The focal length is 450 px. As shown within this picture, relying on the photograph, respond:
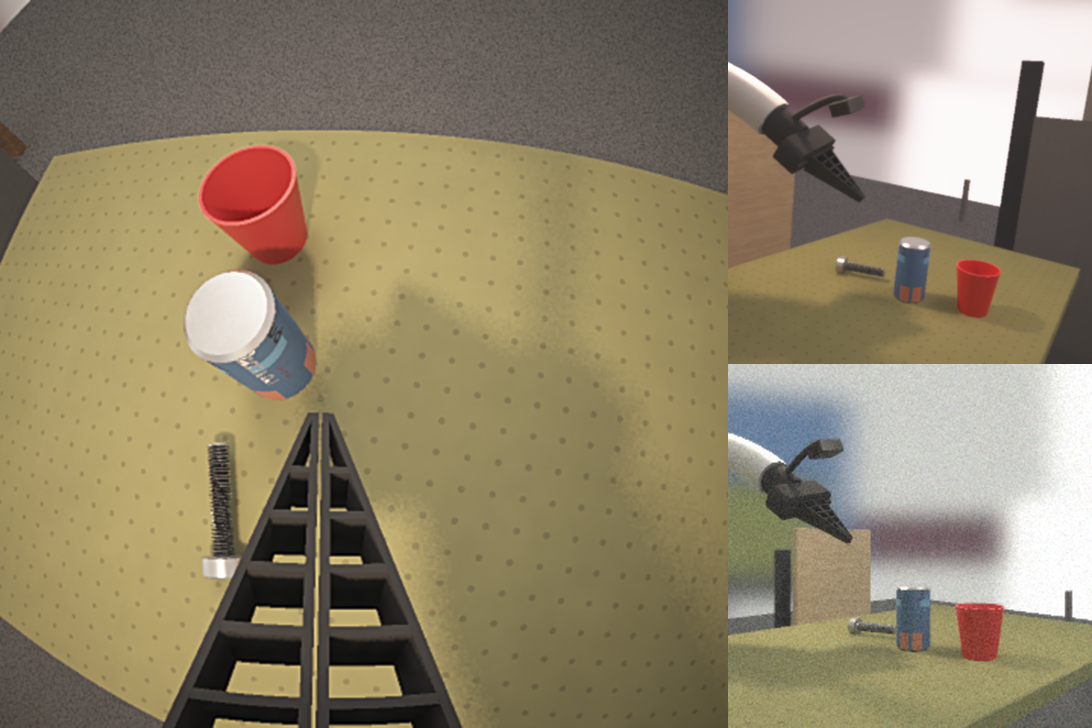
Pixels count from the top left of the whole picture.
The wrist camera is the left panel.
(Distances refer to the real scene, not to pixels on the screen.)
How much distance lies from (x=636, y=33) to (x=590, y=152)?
0.932 m

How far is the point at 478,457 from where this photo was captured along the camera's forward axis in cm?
34.9

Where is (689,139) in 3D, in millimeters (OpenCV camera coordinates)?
(1175, -781, 1168)

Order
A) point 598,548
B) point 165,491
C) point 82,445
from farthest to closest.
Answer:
point 82,445
point 165,491
point 598,548

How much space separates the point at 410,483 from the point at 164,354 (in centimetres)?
26.5

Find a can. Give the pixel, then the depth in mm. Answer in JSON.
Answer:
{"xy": [249, 335], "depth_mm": 270}

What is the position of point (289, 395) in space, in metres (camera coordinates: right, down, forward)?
(-0.063, 0.026, 0.371)

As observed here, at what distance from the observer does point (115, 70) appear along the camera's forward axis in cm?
172.1

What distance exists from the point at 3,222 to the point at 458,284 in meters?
1.306

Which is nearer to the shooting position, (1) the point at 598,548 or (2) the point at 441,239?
(1) the point at 598,548

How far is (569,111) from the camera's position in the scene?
1.248 metres

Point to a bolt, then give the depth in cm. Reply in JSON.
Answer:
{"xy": [220, 516], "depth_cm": 33.4}

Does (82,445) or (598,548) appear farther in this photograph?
(82,445)

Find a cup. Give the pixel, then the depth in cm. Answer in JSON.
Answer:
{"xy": [252, 194], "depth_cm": 40.6}

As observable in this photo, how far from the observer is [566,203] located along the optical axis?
40.3 cm

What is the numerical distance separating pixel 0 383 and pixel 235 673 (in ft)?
1.474

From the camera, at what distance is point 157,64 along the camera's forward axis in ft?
5.437

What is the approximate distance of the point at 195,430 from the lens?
15.23 inches

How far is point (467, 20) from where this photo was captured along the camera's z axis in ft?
4.757

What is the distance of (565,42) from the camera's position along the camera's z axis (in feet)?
4.451
